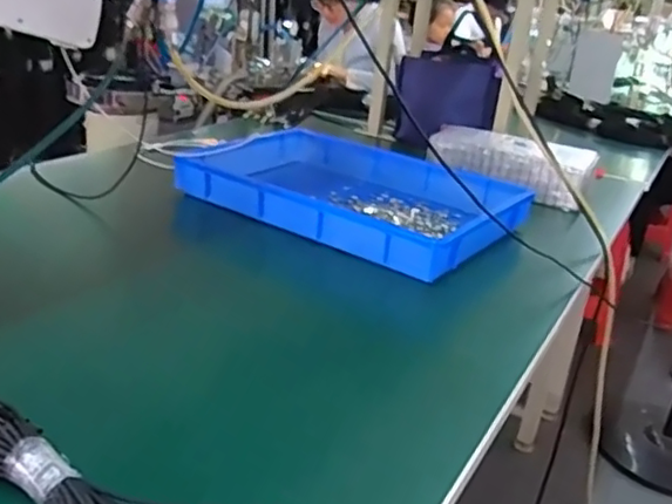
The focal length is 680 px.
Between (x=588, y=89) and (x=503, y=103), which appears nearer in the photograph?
(x=503, y=103)

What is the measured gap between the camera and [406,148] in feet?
5.412

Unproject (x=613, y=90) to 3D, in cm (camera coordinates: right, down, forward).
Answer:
(93.2, -54.1, 227.4)

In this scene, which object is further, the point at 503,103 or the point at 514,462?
the point at 514,462

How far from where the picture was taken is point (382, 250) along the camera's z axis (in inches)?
38.37

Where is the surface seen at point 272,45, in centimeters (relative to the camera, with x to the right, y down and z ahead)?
(-19.2, -62.8, 205.9)

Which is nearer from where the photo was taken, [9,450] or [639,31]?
[9,450]

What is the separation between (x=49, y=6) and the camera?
86.2 cm

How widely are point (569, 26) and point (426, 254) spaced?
189.4 cm

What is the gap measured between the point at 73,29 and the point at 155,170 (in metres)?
0.573

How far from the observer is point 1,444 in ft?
1.796

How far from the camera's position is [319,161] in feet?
4.517

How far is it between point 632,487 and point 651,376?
54.5 cm

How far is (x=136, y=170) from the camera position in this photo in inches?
56.09

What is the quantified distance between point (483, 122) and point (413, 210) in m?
0.431

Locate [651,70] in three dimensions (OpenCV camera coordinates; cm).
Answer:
(105.6, -60.7, 226.9)

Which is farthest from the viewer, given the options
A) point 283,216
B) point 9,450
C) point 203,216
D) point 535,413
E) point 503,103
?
point 535,413

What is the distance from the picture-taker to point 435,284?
100.7cm

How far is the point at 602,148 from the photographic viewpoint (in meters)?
1.981

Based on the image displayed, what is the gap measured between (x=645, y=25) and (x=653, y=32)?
38 mm

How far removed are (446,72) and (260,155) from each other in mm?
504

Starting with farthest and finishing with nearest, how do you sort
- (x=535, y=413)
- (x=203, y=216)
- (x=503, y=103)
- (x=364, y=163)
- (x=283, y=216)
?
(x=535, y=413) > (x=503, y=103) > (x=364, y=163) > (x=203, y=216) > (x=283, y=216)

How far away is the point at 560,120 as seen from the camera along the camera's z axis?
2153 millimetres
